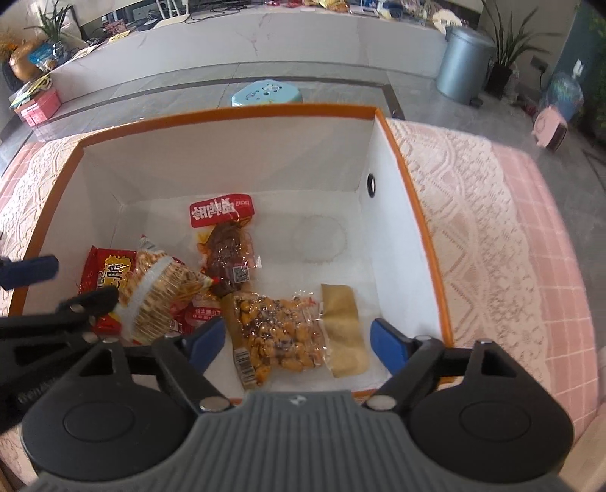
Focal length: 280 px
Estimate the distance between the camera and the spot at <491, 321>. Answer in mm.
About 237 millimetres.

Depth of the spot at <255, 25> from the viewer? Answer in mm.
About 1048 millimetres.

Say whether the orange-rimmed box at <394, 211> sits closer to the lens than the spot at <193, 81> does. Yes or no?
Yes.

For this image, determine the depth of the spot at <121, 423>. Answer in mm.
About 43 millimetres.

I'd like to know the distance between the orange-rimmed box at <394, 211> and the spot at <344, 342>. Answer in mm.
About 108 millimetres.

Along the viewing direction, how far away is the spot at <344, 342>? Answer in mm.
About 217 millimetres.

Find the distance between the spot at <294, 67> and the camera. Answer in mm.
About 1208 millimetres.

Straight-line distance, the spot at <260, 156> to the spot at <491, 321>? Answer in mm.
About 283 millimetres.

